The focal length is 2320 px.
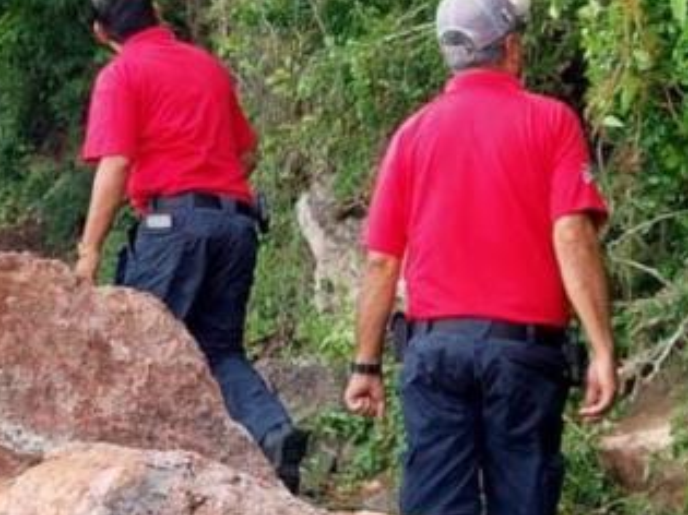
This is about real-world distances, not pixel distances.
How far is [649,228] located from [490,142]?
5.95ft

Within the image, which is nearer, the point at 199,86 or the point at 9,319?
the point at 9,319

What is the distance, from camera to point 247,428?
717cm

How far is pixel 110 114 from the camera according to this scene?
758 cm

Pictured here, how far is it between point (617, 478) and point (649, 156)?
1.03 meters

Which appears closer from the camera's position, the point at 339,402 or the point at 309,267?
the point at 339,402

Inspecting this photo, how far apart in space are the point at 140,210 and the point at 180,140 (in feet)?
0.94

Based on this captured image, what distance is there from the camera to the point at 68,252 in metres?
17.4

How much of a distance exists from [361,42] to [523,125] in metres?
3.53

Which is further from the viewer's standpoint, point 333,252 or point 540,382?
point 333,252

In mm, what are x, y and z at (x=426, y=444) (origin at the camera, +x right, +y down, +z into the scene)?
(204, 458, 5678)

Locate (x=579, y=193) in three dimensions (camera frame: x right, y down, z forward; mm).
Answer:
(565, -154, 5545)

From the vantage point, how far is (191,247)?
7583 mm

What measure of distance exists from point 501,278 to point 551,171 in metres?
0.29

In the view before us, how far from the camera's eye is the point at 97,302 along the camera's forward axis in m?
6.52

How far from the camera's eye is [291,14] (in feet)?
33.1

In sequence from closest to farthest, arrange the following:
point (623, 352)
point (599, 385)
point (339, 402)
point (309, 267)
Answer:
point (599, 385), point (623, 352), point (339, 402), point (309, 267)

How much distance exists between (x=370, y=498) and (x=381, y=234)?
2426 mm

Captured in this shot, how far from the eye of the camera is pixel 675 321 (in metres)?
7.02

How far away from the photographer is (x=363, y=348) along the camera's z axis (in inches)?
238

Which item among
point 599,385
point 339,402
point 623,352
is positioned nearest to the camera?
point 599,385

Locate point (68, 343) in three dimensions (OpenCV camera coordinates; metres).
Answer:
(-0.76, 0.24, 6.43)

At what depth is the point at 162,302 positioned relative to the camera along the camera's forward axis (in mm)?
7082
